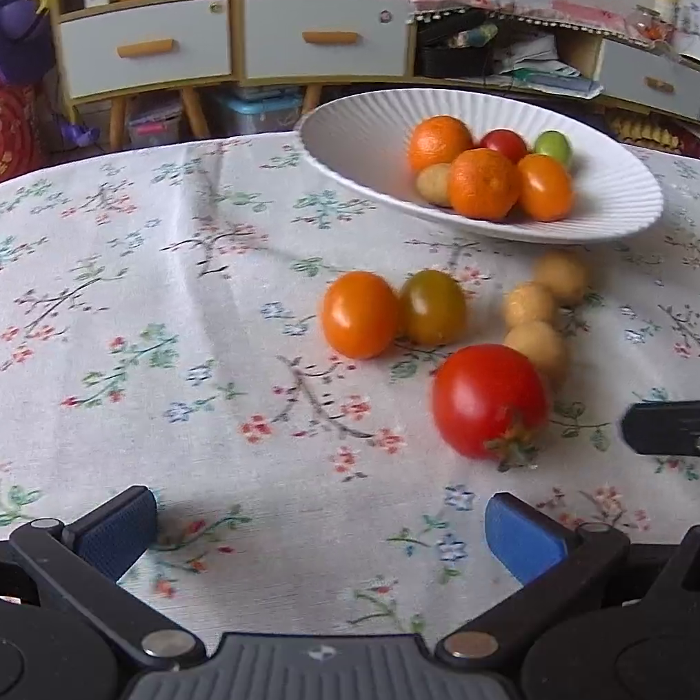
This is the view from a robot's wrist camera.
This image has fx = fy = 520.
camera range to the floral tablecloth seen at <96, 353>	0.195 meters
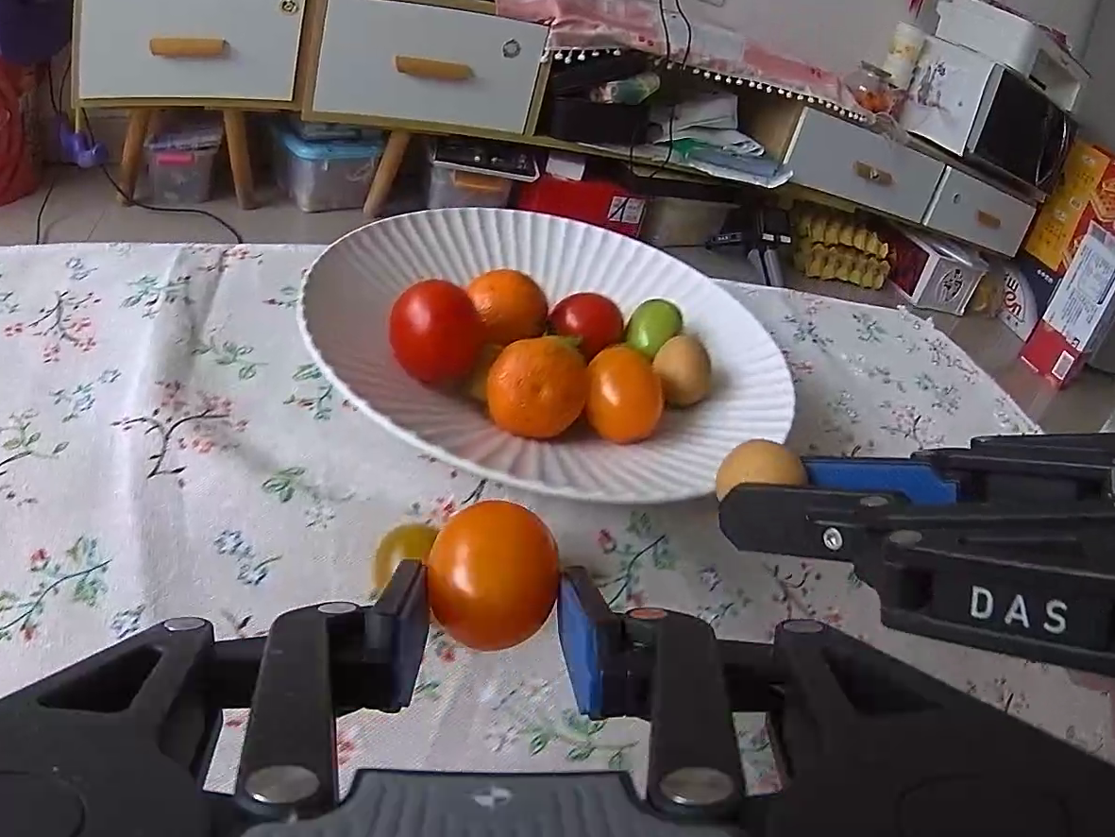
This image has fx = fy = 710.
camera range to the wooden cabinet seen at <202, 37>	0.881 meters
